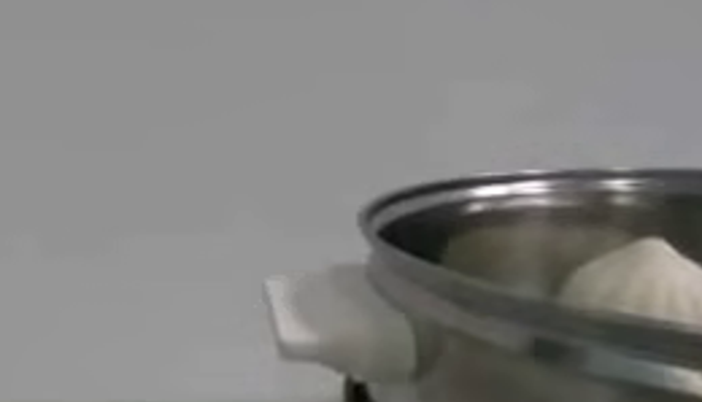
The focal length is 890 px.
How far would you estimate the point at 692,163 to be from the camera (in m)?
0.746

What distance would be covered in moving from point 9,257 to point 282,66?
0.813ft

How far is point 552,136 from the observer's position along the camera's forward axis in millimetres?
718

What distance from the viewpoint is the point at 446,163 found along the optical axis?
2.305 ft

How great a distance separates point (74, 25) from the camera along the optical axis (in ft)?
2.045

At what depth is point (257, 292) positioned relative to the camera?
68.6 centimetres

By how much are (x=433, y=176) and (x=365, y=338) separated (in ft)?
1.358

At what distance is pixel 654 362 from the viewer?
23.5cm

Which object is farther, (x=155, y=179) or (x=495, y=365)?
(x=155, y=179)

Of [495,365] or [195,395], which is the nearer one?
[495,365]

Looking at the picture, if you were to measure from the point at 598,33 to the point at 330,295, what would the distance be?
1.470 feet

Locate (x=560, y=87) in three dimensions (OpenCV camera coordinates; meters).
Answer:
(0.147, -0.080, 0.712)

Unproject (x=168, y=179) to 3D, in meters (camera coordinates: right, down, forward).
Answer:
(-0.137, -0.016, 0.656)

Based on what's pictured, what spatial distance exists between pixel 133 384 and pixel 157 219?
134mm

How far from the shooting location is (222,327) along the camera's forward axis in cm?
68.4

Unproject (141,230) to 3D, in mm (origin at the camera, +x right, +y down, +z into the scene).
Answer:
(-158, 22, 658)

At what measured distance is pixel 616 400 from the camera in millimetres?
241

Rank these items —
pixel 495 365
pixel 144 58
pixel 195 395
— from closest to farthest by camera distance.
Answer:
pixel 495 365, pixel 144 58, pixel 195 395

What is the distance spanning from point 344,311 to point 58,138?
0.393 m

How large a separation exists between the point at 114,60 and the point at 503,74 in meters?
0.284

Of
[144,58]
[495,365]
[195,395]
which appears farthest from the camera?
[195,395]

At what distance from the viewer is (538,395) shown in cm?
25.5

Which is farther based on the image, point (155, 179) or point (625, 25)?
point (625, 25)
